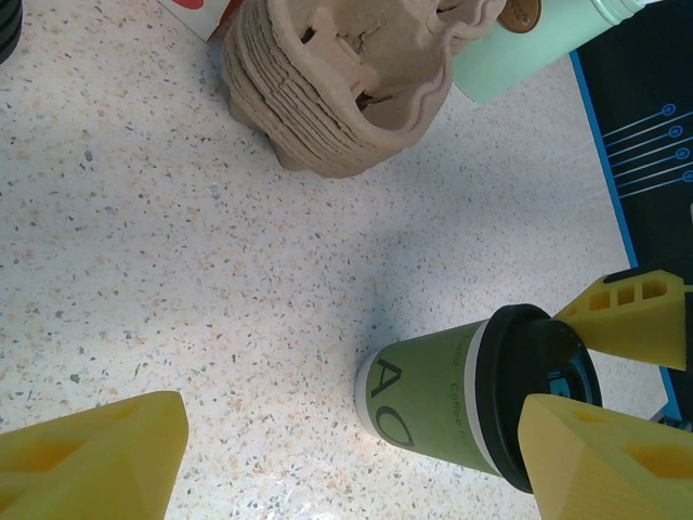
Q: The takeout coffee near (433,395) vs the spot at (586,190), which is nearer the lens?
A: takeout coffee near (433,395)
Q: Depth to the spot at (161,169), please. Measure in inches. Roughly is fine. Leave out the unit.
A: 9
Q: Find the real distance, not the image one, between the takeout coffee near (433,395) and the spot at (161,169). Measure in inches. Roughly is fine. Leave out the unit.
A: 7
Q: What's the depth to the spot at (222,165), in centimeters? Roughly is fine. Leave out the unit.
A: 25
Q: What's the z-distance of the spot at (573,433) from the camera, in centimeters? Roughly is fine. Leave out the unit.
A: 7
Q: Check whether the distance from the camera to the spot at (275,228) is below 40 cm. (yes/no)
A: Yes.
